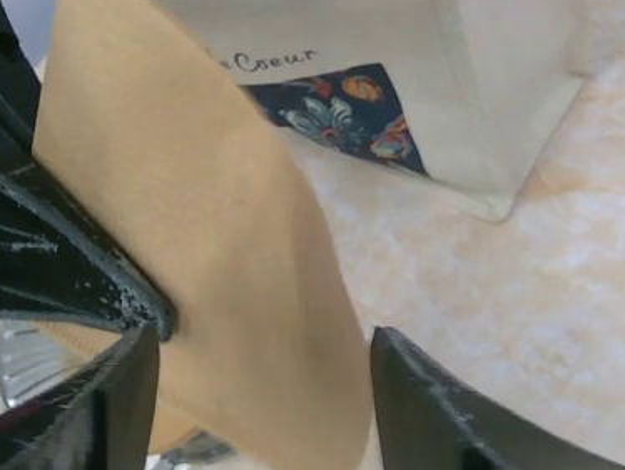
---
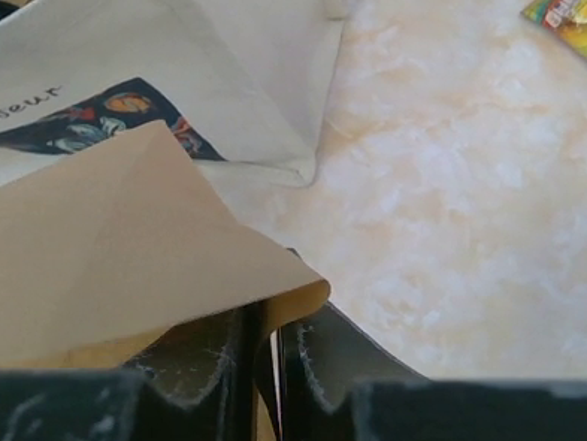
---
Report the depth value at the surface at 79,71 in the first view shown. 137 millimetres
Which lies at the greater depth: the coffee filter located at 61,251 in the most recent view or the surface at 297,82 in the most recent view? the surface at 297,82 in the most recent view
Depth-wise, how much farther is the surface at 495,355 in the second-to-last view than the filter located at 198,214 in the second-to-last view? 290 millimetres
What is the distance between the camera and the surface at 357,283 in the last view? 396 millimetres
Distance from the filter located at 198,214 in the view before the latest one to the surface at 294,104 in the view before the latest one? 316 millimetres
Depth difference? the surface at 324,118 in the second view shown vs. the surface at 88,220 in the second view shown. 309 millimetres
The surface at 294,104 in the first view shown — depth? 454 millimetres
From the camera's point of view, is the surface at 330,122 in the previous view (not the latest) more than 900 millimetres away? no
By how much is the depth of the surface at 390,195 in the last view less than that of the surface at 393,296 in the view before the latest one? 73 millimetres
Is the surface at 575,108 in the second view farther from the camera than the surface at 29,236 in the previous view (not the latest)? yes
